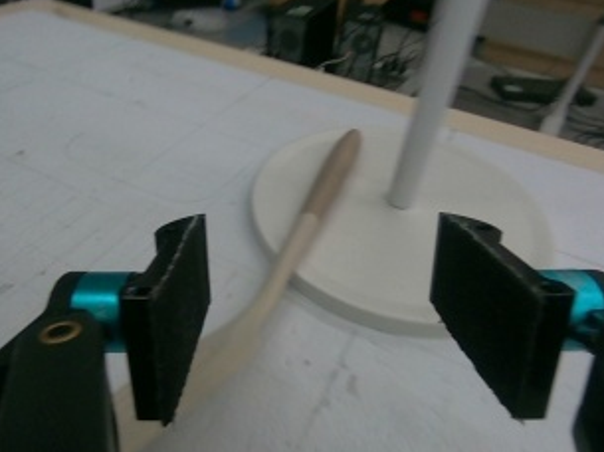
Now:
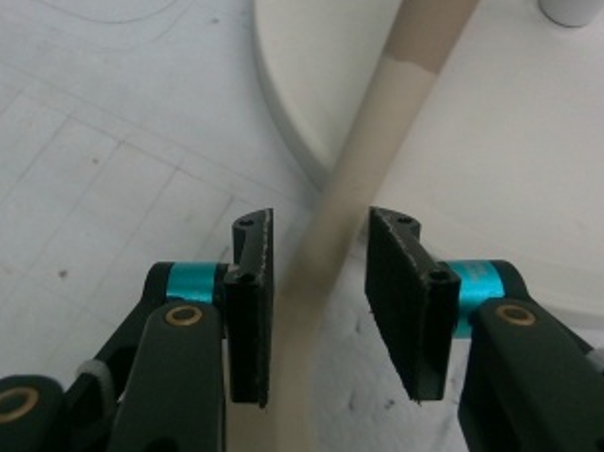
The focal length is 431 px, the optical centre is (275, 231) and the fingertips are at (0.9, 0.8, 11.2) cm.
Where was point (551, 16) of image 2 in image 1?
[391, 203]
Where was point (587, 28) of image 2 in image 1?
[408, 209]
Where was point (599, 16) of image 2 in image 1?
[414, 204]
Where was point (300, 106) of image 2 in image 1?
[270, 236]
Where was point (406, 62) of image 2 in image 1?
[308, 213]
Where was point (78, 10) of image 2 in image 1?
[167, 196]
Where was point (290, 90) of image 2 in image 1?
[264, 228]
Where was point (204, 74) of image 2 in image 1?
[225, 224]
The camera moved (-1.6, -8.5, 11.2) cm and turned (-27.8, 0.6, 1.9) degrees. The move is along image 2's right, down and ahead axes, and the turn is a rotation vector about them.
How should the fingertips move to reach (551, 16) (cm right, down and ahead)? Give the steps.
In image 1: (391, 203)
Lens distortion: small
With the camera's turn undone = (391, 203) rotated by (27.8, -0.6, -1.9) degrees = (401, -38)
Disparity in x = 401 - 551 = -150 px
Pixels from centre = 401 - 275 = 126 px
Depth = (focal length × move right - pixels from centre × move ahead) / disparity = (431 × (-1.6) - 126 × 11.2) / (-150) = (-689.6 - 1411.2) / (-150) = -2100.8 / (-150) = 14.0 cm
Right of the camera = (x - centre x) × depth / focal length = (551 - 275) × 14.0 / 431 = 9.0 cm
Down from the camera = (y - centre y) × depth / focal length = (16 - 231) × 14.0 / 431 = -7.0 cm
Offset = (right, down, depth) - fingertips = (9.0, -7.0, 14.0) - (0.9, 0.8, 11.2) = (8.1, -7.8, 2.8) cm
Between the fingers? no
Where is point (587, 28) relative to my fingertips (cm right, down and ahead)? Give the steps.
In image 1: (408, 209)
Lens distortion: small
With the camera's turn undone = (408, 209) rotated by (27.8, -0.6, -1.9) degrees = (420, -30)
Disparity in x = 420 - 587 = -167 px
Pixels from centre = 420 - 275 = 145 px
Depth = (focal length × move right - pixels from centre × move ahead) / disparity = (431 × (-1.6) - 145 × 11.2) / (-167) = (-689.6 - 1624) / (-167) = -2313.6 / (-167) = 13.9 cm
Right of the camera ≈ 10.2 cm
Down from the camera ≈ -6.6 cm
Offset = (right, down, depth) - fingertips = (10.2, -6.6, 13.9) - (0.9, 0.8, 11.2) = (9.3, -7.4, 2.7) cm
Between the fingers? no
